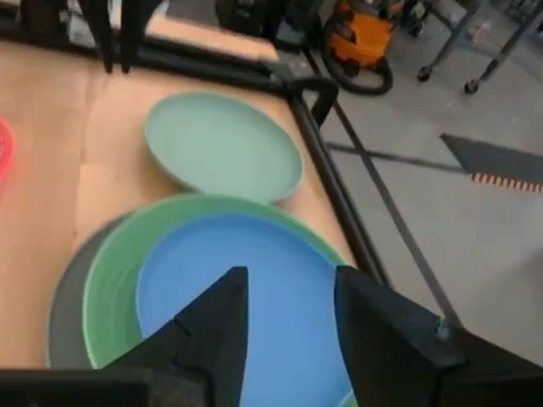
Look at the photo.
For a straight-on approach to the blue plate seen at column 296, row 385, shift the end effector 2.8 centimeters to the right and 18.5 centimeters down.
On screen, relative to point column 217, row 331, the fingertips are higher.
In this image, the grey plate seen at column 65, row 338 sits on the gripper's left.
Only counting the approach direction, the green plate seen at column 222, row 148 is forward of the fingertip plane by 42.5 centimeters.
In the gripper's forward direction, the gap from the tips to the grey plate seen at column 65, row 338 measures 14.5 centimeters.
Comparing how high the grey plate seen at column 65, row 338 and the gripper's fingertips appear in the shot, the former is lower.
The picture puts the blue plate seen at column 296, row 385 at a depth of 32.4 centimeters.
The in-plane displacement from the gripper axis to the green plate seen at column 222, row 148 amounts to 4.2 centimeters to the left and 5.7 centimeters down.
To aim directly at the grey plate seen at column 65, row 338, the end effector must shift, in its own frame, down.
